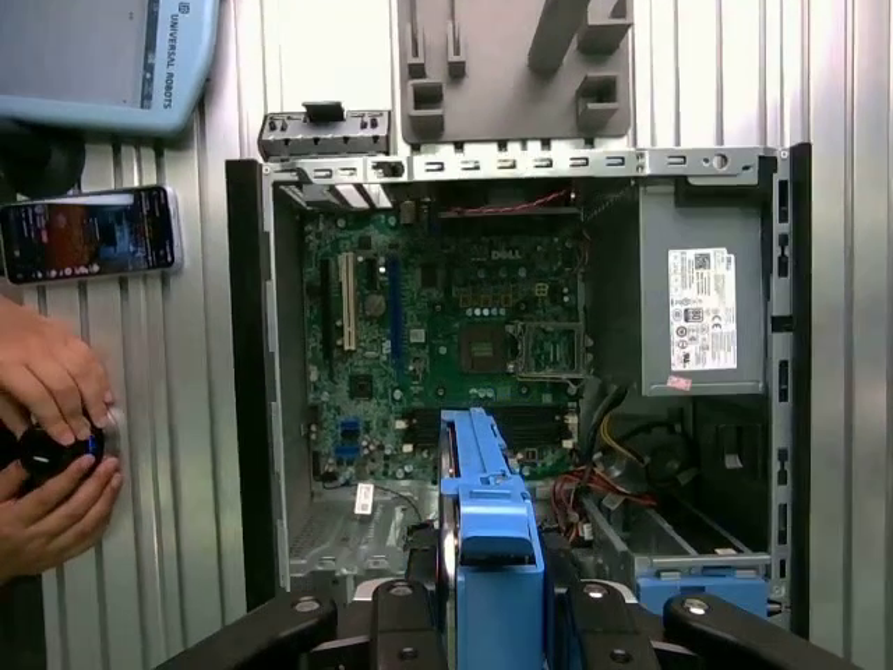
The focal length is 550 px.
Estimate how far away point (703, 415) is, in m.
0.488
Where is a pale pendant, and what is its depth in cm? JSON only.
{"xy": [98, 57], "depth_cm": 47.4}
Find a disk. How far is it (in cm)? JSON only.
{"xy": [489, 560], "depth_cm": 13.1}
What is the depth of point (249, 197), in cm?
33.7
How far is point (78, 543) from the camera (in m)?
0.502
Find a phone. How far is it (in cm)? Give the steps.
Position in the image: (91, 232)
Opposite edges: (84, 191), (93, 277)
Size in pixels = √((93 − 84)² + (277 − 191)²) = 86 px
Real size ≈ 7.8 cm
Depth = focal length × real size ÷ size in pixels = 550 × 7.8 ÷ 86 = 49.9 cm
